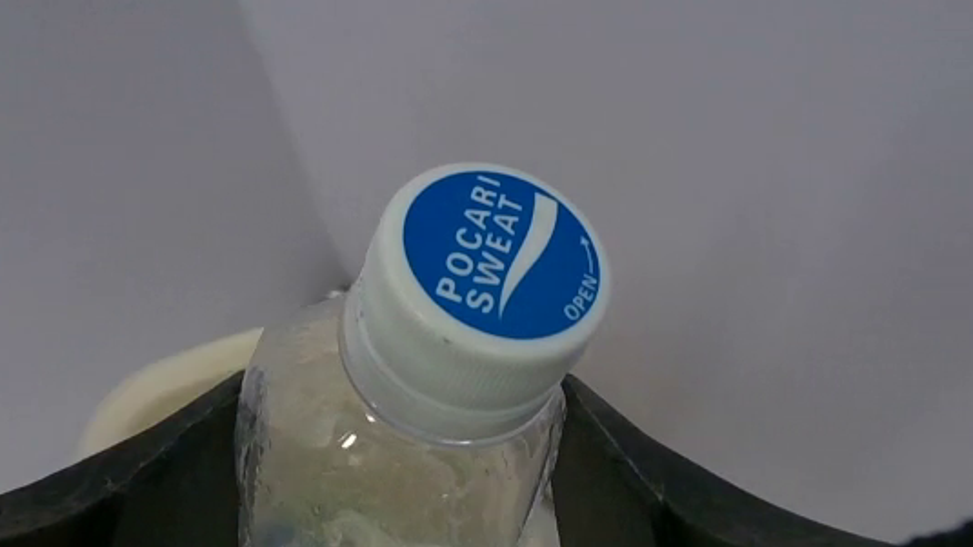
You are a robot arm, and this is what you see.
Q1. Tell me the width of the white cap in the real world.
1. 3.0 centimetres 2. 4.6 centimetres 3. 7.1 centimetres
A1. 1

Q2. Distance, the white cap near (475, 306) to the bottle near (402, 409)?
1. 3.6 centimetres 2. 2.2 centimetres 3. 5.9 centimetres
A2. 2

